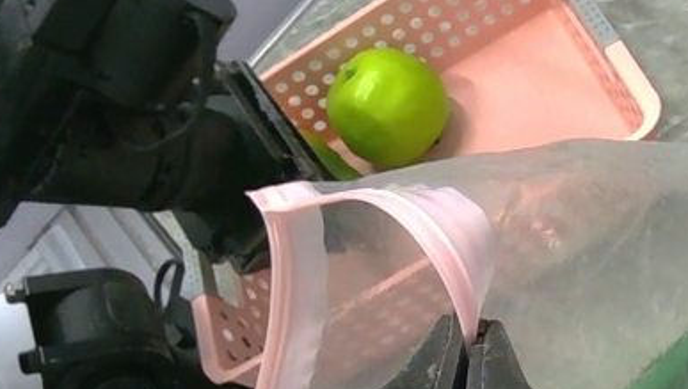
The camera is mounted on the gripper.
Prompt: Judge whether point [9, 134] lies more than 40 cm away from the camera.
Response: nope

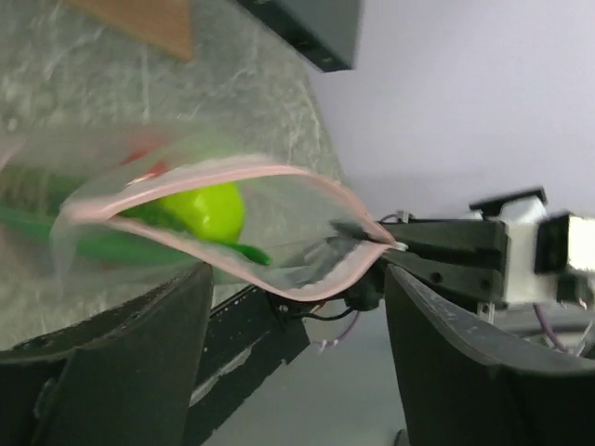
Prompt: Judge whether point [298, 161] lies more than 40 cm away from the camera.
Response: yep

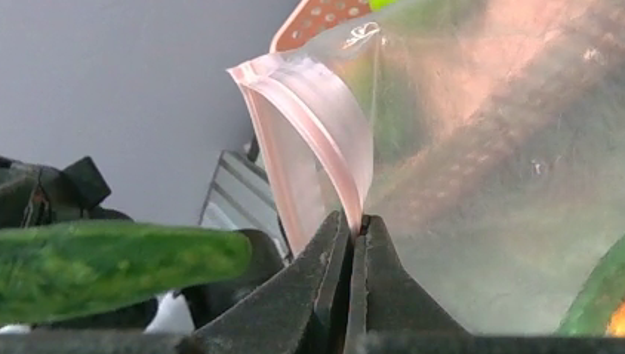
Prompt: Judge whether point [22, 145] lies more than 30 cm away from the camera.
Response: yep

